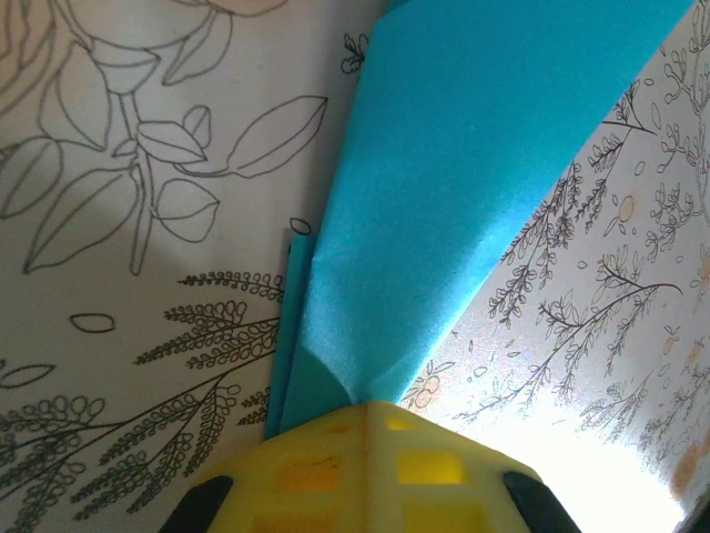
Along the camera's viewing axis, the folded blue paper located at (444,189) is 8.3cm out.
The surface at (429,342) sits 9.5cm from the camera.
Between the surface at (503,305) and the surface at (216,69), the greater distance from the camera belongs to the surface at (503,305).
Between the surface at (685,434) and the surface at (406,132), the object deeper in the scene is the surface at (685,434).
